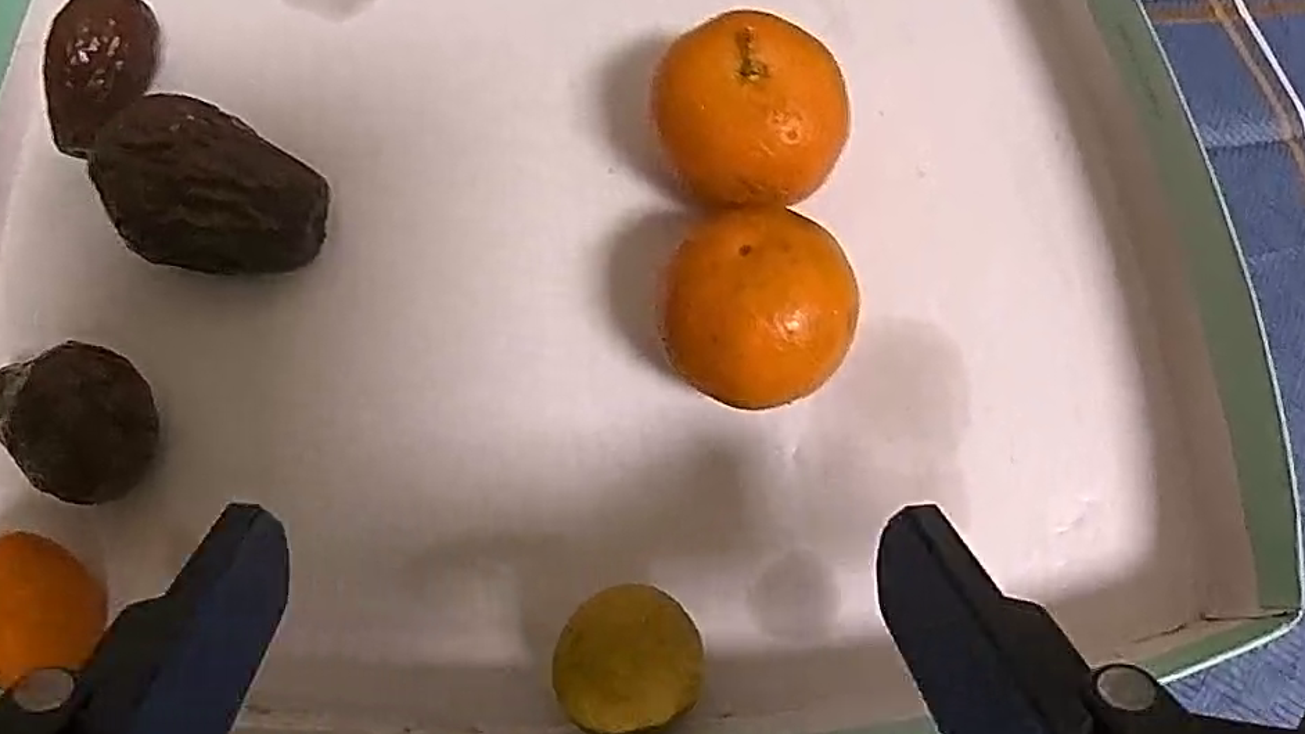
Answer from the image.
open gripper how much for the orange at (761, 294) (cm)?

3.3 cm

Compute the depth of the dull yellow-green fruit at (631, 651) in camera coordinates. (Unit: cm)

The camera is 12.4 cm from the dull yellow-green fruit at (631, 651).

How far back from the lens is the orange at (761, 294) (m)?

Somewhere near 0.134 m.

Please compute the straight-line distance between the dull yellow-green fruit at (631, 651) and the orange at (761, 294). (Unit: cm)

approx 6.0 cm

